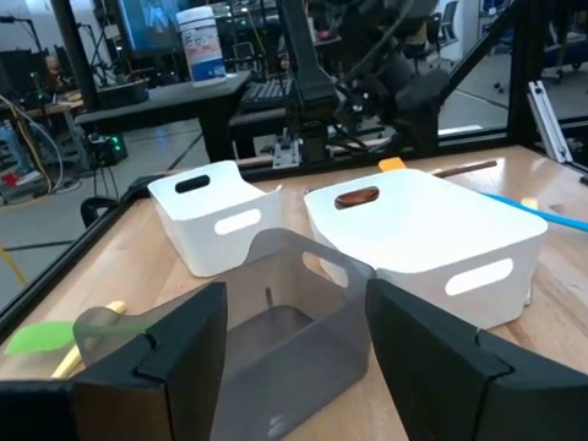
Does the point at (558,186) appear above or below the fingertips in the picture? above
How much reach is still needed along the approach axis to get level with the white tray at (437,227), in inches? about 11.1 inches
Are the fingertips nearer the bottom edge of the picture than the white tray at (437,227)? yes
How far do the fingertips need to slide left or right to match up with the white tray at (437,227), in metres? right by 0.174 metres
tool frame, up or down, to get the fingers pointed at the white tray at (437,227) down
